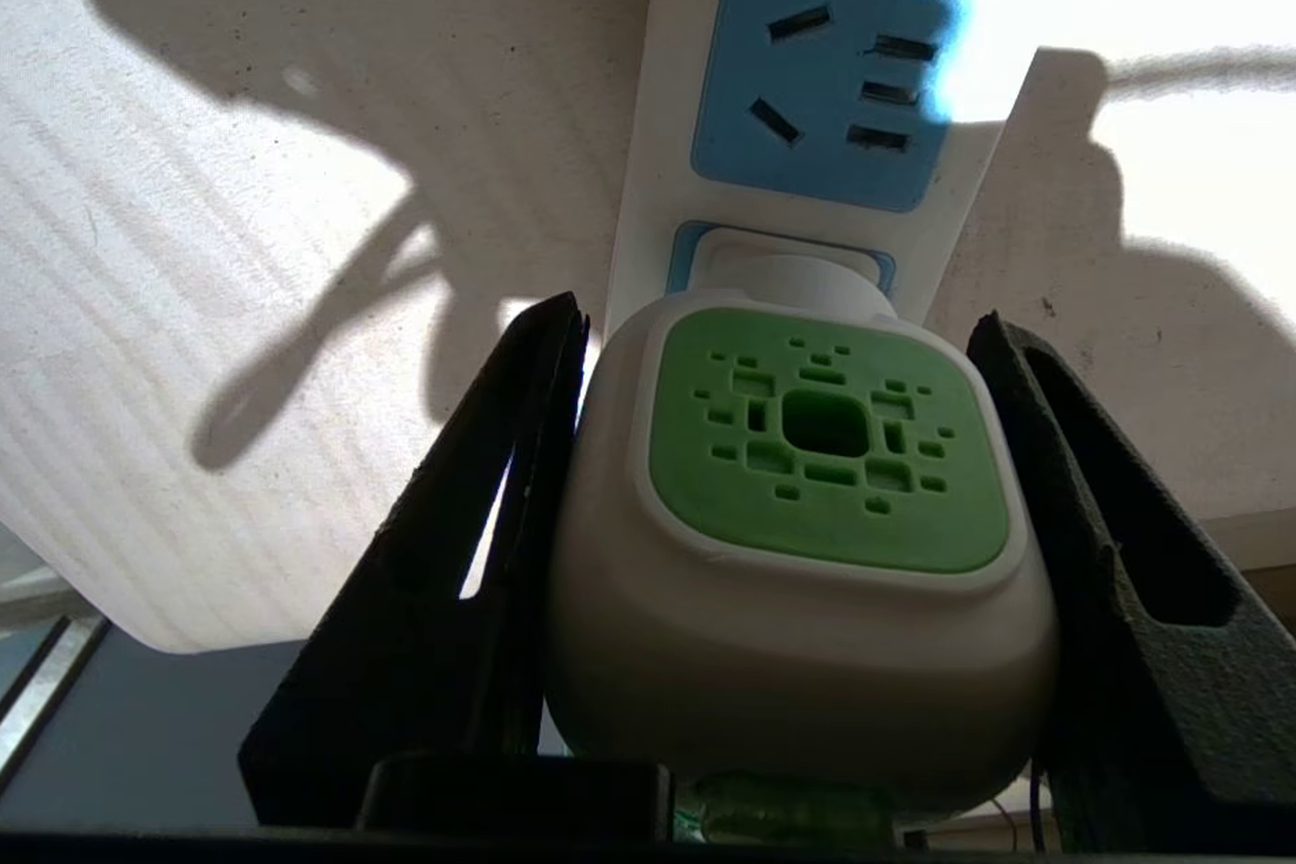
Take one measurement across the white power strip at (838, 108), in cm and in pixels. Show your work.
Actual size ~ 5.0 cm
Edges: (640, 82), (997, 130)
Apparent size = sqrt((997 - 640)**2 + (130 - 82)**2) = 360 px
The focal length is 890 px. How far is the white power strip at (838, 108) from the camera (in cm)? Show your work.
Depth = focal length * actual size / apparent size = 890 * 5.0 / 360 = 12.4 cm
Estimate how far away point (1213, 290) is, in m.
0.179
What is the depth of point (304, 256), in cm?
17.8
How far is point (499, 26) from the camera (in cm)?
14.7
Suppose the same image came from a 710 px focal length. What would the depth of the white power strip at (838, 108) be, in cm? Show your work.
Depth = focal length * actual size / apparent size = 710 * 5.0 / 360 = 9.9 cm
